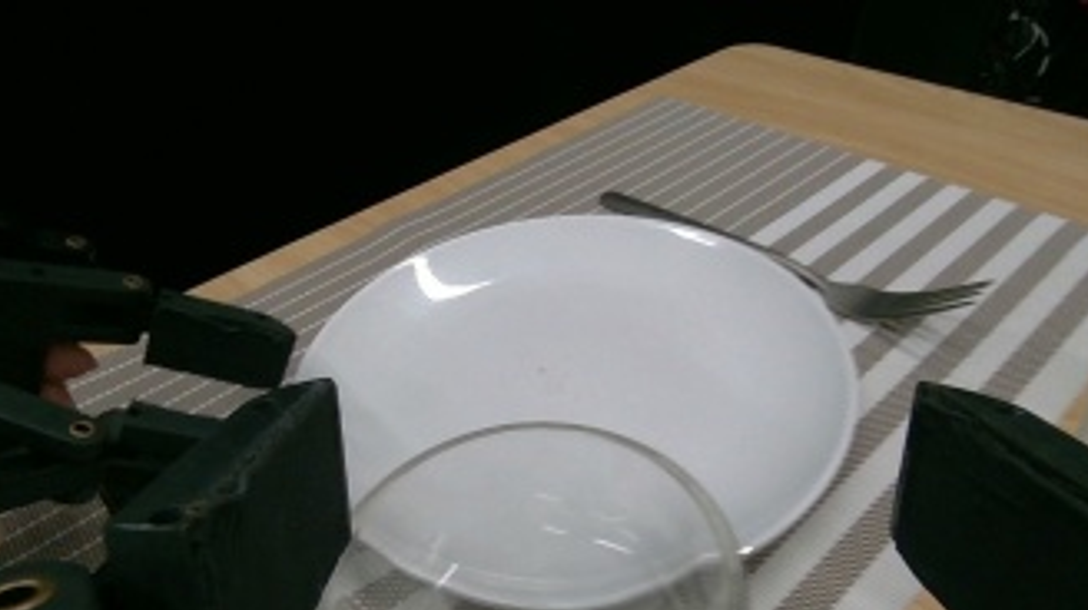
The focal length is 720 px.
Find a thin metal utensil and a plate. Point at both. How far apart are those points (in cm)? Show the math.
Thin metal utensil: pixel (860, 303), depth ≈ 29.9 cm
Plate: pixel (615, 323), depth ≈ 29.7 cm
Difference in the image plane ≈ 10.2 cm
Depth difference = 29.9 − 29.7 = 0.2 cm
Total distance = √(difference in the image plane² + depth difference²) = √(10.2² + 0.2²) = 10.2 cm
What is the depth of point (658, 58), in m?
1.373
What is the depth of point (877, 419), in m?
0.255
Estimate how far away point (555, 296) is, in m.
0.314
